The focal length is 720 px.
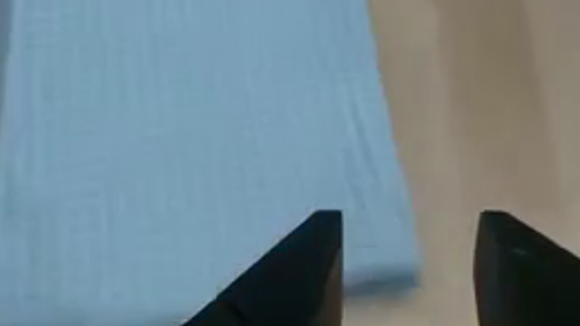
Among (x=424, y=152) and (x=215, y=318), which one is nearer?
(x=215, y=318)

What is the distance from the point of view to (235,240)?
294mm

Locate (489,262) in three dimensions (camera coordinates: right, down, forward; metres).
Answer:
(0.027, 0.014, 0.098)

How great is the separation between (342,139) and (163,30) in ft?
0.321

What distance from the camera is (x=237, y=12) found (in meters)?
0.343

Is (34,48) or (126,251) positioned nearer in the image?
(126,251)

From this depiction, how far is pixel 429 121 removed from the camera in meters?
0.325

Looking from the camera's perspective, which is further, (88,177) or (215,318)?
(88,177)

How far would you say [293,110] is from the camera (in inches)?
12.65

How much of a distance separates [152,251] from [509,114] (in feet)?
0.558

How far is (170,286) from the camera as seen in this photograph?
283 millimetres

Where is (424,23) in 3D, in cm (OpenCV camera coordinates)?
(6.7, -6.9, 35.0)

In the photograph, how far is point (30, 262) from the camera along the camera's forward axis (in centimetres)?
28.6

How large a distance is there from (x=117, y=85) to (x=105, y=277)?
8.6cm

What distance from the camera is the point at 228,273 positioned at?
0.287 m

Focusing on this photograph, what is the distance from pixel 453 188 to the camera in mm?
310

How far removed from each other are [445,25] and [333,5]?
0.184 feet

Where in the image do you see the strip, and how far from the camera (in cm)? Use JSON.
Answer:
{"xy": [186, 48], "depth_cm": 33.3}
